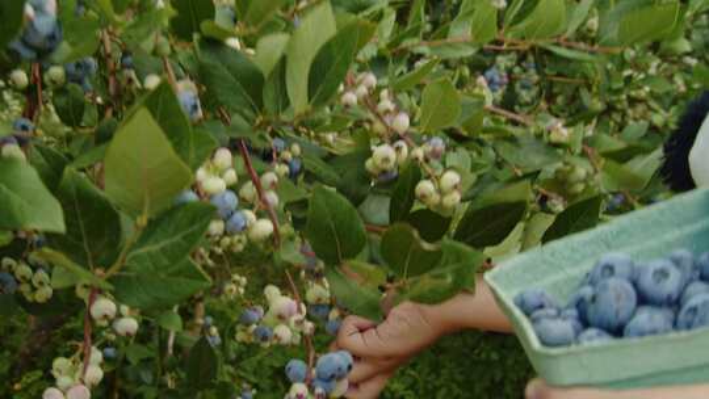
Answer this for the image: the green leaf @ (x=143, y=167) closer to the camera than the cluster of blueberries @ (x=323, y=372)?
yes

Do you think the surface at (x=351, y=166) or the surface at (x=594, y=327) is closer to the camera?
the surface at (x=594, y=327)

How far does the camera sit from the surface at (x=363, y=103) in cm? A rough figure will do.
88 cm

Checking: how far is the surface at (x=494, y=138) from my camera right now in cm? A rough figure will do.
101 cm

